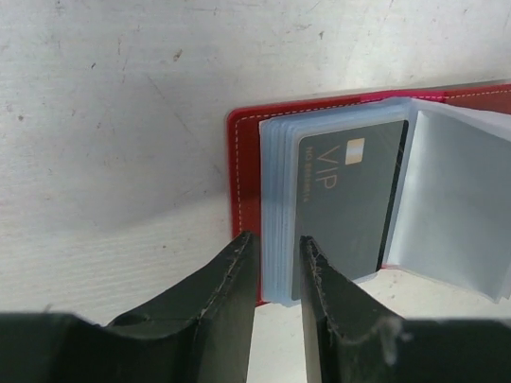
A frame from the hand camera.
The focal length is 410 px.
I need the approach-axis distance from the fingertips to the dark VIP card located at [350, 158]. Give it in centimeters. Write numbers in words.
four centimetres
The dark VIP card located at [350, 158]: left or right of the hand?
right
